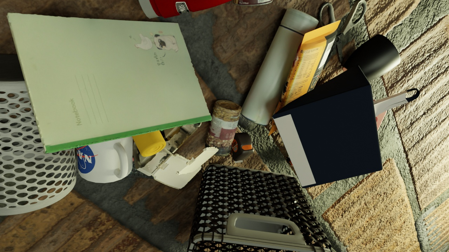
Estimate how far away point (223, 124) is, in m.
0.635
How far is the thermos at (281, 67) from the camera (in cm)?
64.5
